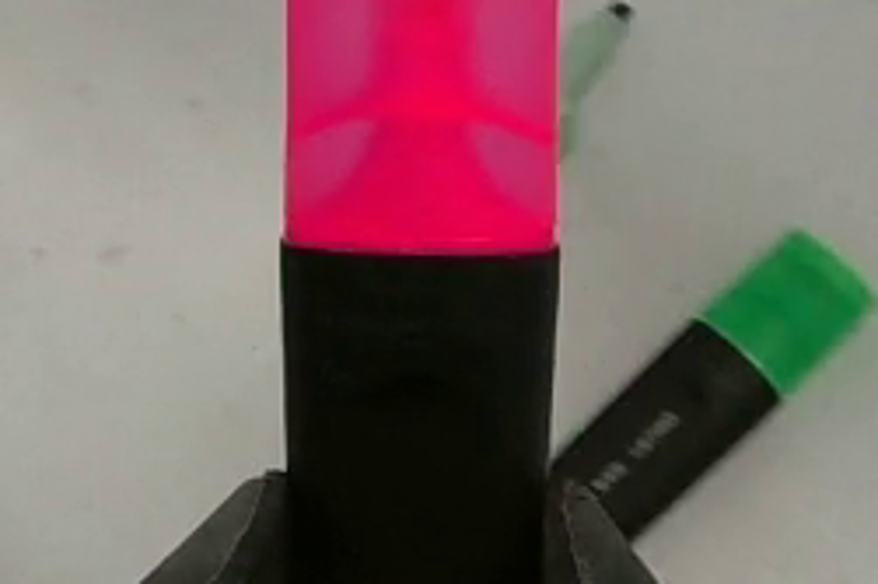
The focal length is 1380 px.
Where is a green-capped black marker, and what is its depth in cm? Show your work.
Pixel: (799, 302)
Endpoints: (670, 343), (754, 427)
Span in pixels = sqrt((754 - 670)**2 + (427 - 343)**2) = 119 px
Actual span ~ 2.6 cm
Distance from the camera = focal length * actual span / span in pixels = 1380 * 2.6 / 119 = 30.2 cm
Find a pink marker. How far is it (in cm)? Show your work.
Pixel: (425, 5)
Endpoints: (290, 405), (548, 409)
Span in pixels = sqrt((548 - 290)**2 + (409 - 405)**2) = 258 px
Actual span ~ 2.5 cm
Distance from the camera = focal length * actual span / span in pixels = 1380 * 2.5 / 258 = 13.4 cm
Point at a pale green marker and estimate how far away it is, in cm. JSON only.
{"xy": [589, 50], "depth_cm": 33.8}
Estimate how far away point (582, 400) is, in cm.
31.5
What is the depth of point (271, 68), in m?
0.354
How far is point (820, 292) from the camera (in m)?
0.303
